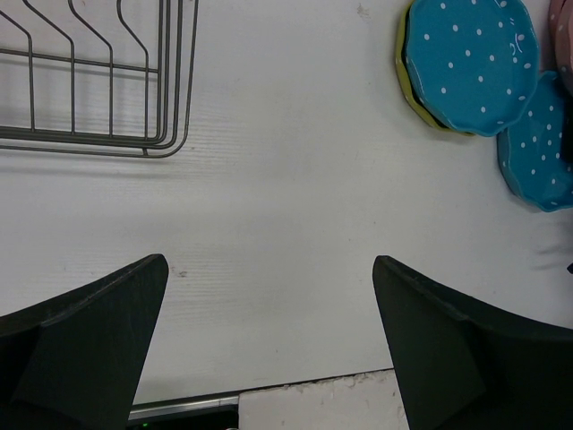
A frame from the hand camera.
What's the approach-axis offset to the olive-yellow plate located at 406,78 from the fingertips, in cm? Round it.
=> around 30 cm
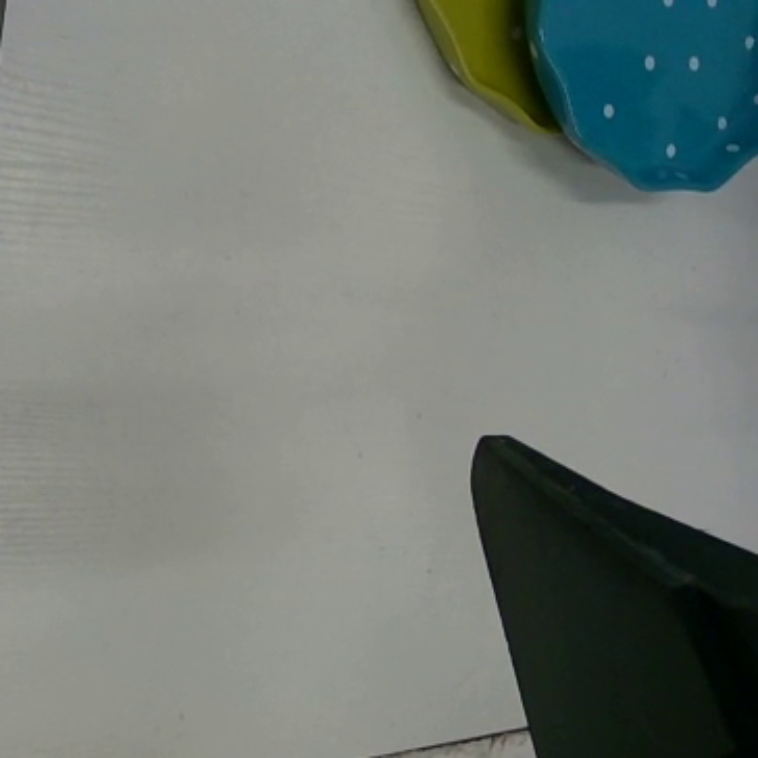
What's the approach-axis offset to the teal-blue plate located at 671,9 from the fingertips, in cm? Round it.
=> around 33 cm
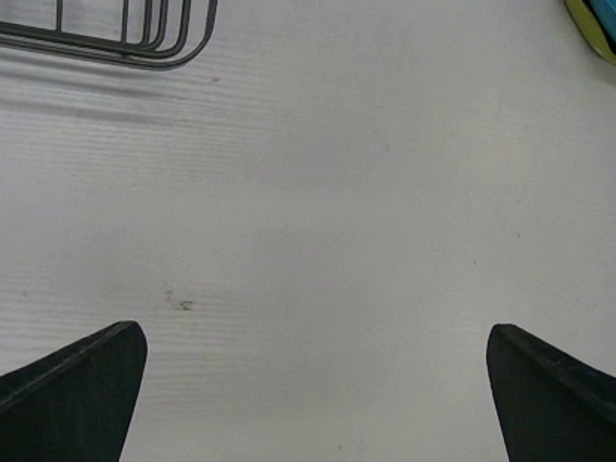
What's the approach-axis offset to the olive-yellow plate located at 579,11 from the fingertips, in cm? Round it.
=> around 29 cm
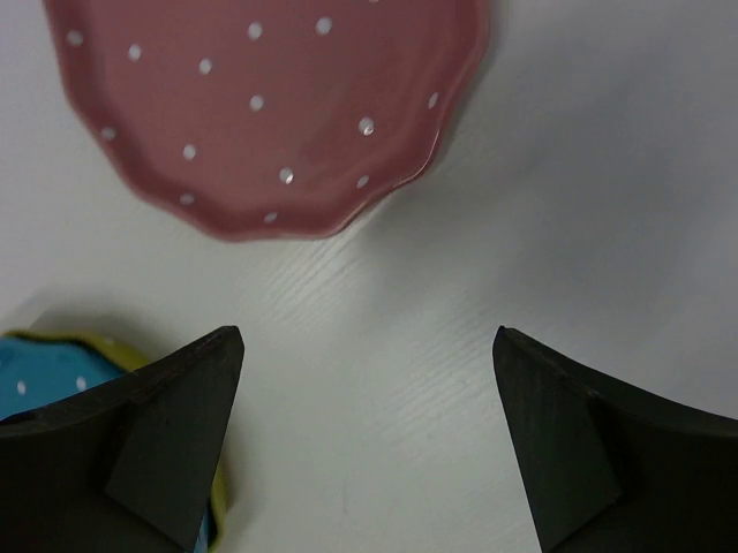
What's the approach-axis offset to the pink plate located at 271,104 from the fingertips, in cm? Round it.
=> around 11 cm
